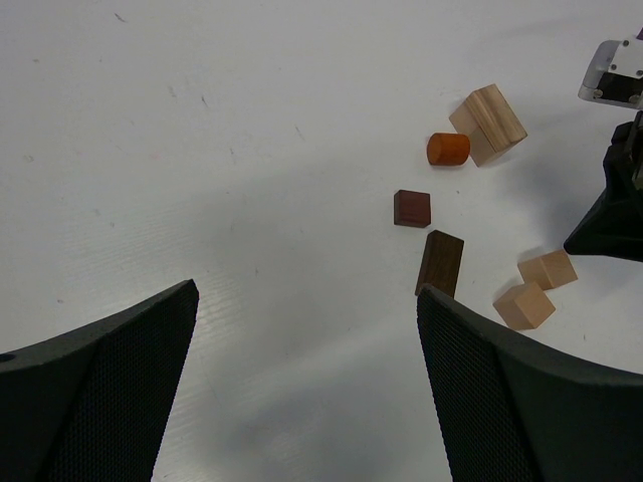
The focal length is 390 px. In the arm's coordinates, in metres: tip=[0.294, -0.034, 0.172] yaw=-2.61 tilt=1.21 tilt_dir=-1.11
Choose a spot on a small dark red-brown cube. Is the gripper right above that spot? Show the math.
Small dark red-brown cube: at (412, 205)
Going straight down, the gripper lands at: (270, 331)
Gap right in the picture ≈ 0.118 m
Gap up in the picture ≈ 0.112 m
Picture right, in the arm's axes = (cos(yaw), sin(yaw)) = (cos(-2.61), sin(-2.61)) = (-0.862, -0.507)
Picture up, in the arm's axes = (-sin(yaw), cos(yaw)) = (0.507, -0.862)
Move = gap right * picture right + gap up * picture up = 0.118 * (-0.862, -0.507) + 0.112 * (0.507, -0.862) = (-0.045, -0.156) m
New position = tip + move = (0.294, -0.034) + (-0.045, -0.156) = (0.249, -0.190) m
Length of the move = sqrt((-0.045)^2 + (-0.156)^2) = 0.162 m
Lined up (within 0.02 m)? 0.162 >= 0.02, so no
